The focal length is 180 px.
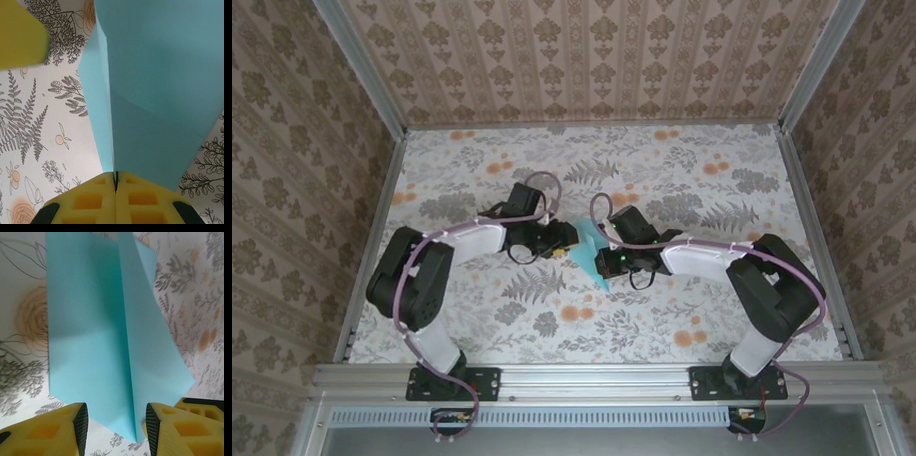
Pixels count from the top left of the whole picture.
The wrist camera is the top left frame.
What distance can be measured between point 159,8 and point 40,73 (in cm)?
10.6

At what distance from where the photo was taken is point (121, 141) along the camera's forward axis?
0.392ft

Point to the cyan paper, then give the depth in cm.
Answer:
(173, 84), 10.6 cm

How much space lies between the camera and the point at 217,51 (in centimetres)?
9.5

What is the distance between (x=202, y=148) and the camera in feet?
0.328

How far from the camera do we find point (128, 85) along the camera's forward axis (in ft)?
0.385

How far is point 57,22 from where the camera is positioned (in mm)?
147

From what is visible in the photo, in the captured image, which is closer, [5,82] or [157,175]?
[157,175]

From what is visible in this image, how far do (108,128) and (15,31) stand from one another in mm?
82

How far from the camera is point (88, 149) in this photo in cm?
13.4

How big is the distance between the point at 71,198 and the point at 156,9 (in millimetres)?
110

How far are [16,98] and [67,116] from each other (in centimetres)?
6.4

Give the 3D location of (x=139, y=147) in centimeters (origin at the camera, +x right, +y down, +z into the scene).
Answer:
(1.7, 2.2, 11.5)

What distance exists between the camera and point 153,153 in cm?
11.1

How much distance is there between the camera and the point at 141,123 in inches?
4.49

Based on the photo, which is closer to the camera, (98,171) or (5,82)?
(98,171)

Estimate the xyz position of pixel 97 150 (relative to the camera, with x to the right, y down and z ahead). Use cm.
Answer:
(-1.1, 2.8, 13.1)

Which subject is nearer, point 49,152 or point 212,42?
point 212,42
